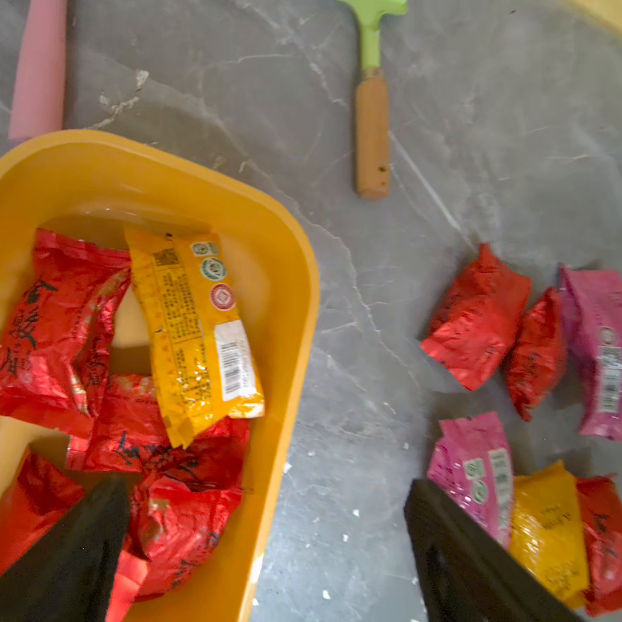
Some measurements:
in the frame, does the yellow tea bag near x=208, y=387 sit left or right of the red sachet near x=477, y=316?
left

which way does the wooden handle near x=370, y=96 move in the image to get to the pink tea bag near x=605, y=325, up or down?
down

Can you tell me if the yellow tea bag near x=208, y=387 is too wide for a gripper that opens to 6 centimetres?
no

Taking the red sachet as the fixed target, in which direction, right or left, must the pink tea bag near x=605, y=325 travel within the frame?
left

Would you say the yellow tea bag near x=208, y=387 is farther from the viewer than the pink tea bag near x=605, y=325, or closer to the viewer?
closer

